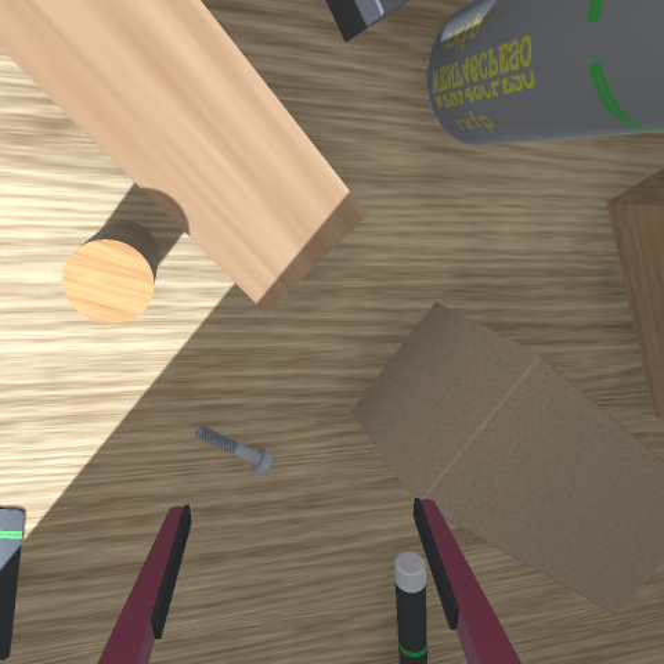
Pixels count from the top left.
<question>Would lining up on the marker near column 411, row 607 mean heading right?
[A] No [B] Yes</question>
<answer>[B] Yes</answer>
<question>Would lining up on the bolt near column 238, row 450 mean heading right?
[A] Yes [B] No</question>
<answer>[B] No</answer>
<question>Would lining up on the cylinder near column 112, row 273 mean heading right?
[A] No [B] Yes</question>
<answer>[A] No</answer>
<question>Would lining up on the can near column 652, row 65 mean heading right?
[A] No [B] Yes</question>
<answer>[B] Yes</answer>
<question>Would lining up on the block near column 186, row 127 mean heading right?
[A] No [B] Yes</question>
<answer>[A] No</answer>
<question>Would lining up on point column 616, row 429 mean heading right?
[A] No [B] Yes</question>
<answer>[B] Yes</answer>
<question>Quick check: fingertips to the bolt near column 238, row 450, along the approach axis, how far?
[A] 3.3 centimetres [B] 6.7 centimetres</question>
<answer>[B] 6.7 centimetres</answer>
